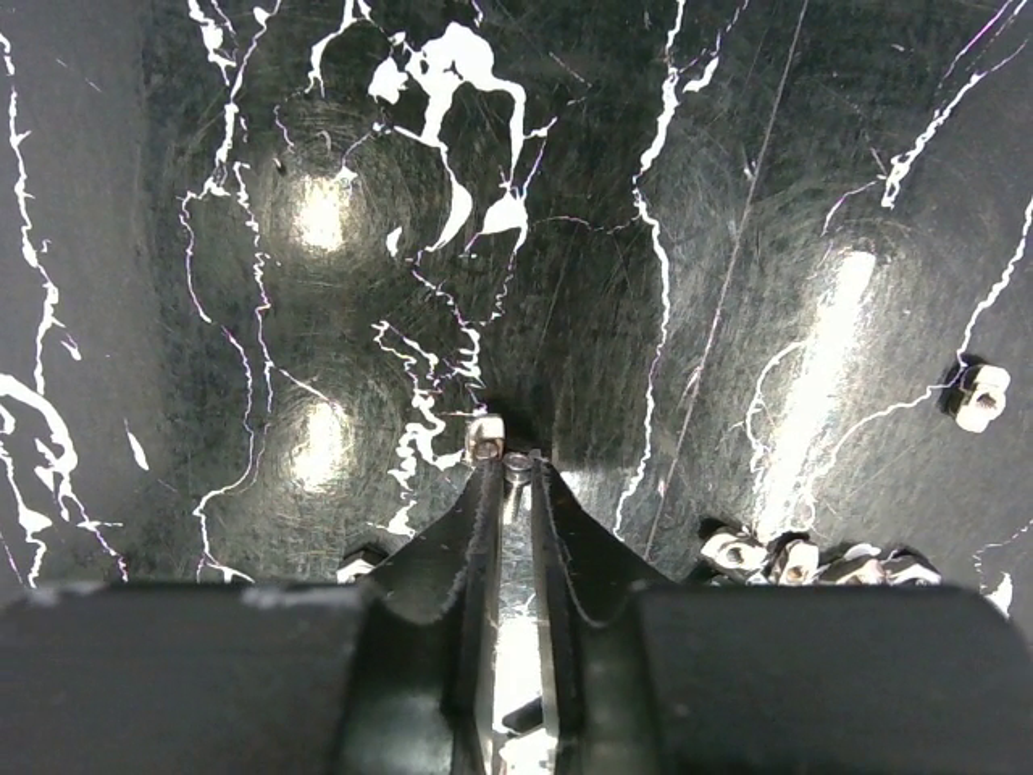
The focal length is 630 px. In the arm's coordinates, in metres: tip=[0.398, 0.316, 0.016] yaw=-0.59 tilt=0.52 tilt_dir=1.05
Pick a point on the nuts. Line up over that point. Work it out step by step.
Nuts: at (980, 396)
Where the gripper would land: (515, 476)
Offset right in the picture ≈ 0.106 m
Offset up in the picture ≈ 0.019 m
Picture right, in the arm's axes = (cos(yaw), sin(yaw)) = (cos(-0.59), sin(-0.59)) = (0.831, -0.556)
Picture up, in the arm's axes = (-sin(yaw), cos(yaw)) = (0.556, 0.831)
Move = offset right × picture right + offset up × picture up = 0.106 × (0.831, -0.556) + 0.019 × (0.556, 0.831) = (0.099, -0.043) m
Target = tip + move = (0.398, 0.316) + (0.099, -0.043) = (0.497, 0.273) m
Length of the move = √(0.099² + (-0.043)²) = 0.108 m
Lined up before moving (within 0.02 m)? 0.108 ≥ 0.02, so no
